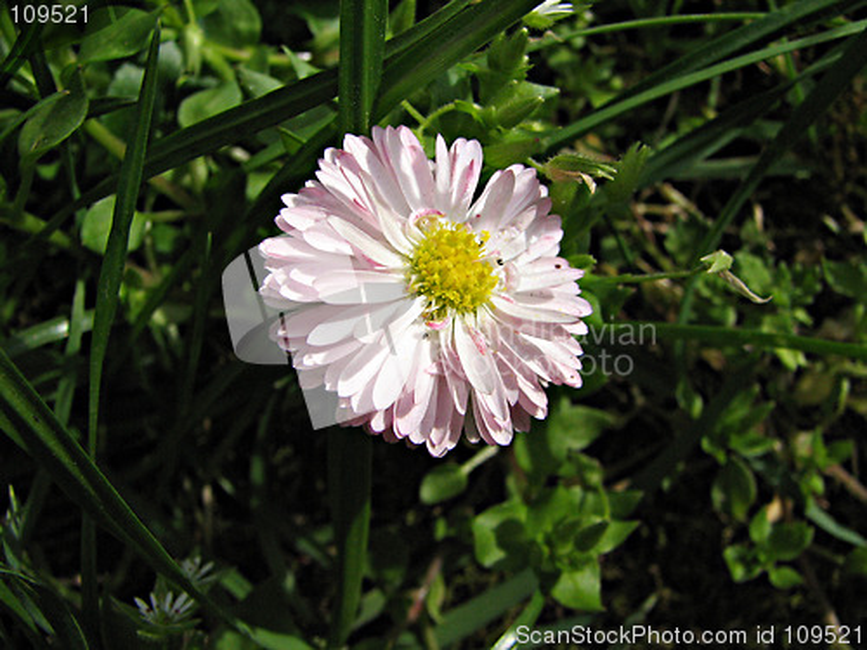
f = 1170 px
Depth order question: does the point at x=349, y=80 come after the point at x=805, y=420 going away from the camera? No.
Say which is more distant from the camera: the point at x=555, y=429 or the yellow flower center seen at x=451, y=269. The point at x=555, y=429.
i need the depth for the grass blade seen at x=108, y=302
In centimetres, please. 12.5 centimeters.
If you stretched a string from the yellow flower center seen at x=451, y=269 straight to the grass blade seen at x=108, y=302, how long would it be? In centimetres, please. 3.7 centimeters.
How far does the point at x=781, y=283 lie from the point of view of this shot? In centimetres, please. 16.4 centimeters.
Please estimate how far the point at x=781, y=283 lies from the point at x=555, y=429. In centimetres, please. 3.9 centimeters.
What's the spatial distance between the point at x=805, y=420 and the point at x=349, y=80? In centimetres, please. 9.6 centimeters.
